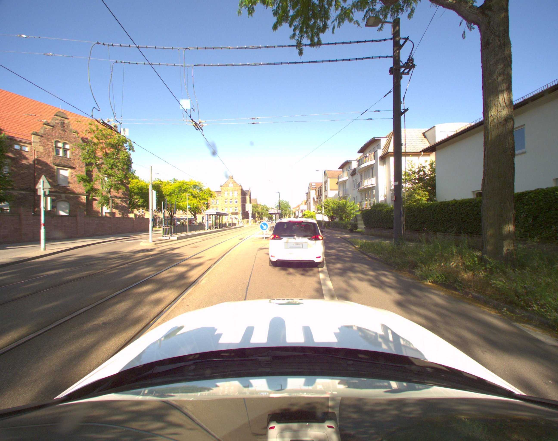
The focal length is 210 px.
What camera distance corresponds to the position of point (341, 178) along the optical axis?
120 ft

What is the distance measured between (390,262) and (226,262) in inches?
225

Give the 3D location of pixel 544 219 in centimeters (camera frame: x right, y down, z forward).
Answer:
(784, 2, 625)

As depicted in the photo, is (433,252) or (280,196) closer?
(433,252)

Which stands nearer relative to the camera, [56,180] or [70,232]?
[70,232]

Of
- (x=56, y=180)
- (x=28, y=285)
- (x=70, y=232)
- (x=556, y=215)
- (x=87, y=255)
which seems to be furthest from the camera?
(x=56, y=180)

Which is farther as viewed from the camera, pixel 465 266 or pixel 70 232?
pixel 70 232

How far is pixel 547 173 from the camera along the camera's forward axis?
9991 mm

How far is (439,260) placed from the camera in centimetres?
538

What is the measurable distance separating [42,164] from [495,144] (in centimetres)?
4541

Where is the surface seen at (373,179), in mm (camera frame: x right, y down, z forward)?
(11108, -4824, 25693)

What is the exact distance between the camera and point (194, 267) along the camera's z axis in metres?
6.90

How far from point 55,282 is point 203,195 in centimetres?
5462

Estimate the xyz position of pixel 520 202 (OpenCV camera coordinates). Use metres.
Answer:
(7.80, -0.55, 6.87)

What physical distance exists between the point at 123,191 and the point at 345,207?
33602 mm

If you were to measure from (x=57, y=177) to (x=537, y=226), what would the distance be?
155ft

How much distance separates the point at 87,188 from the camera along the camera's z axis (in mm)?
29563

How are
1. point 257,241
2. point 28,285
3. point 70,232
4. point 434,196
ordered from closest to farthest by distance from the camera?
point 28,285, point 257,241, point 434,196, point 70,232

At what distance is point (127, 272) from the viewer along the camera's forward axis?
658cm

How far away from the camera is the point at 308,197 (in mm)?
71503

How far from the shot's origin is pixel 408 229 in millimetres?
12926

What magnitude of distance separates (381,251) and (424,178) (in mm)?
15039

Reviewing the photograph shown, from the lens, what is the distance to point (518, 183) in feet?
37.0
